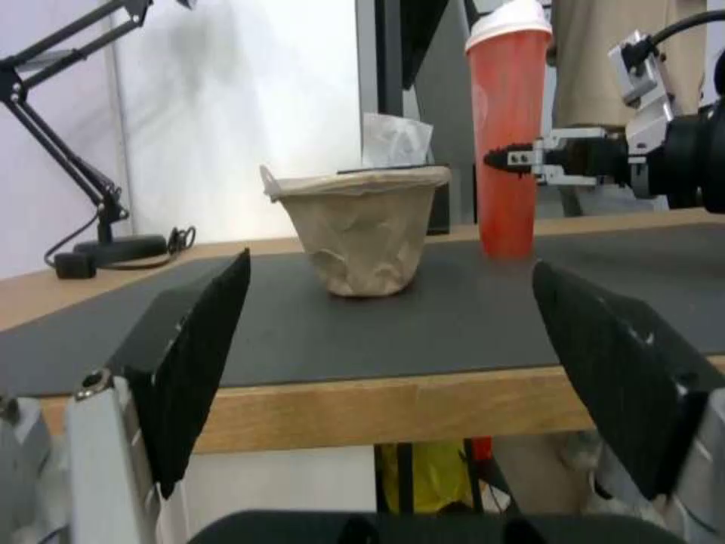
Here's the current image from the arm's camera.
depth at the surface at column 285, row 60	79.9 cm
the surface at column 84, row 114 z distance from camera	79.0 cm
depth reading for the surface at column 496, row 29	35.7 cm
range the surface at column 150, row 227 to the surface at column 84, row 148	17.7 cm
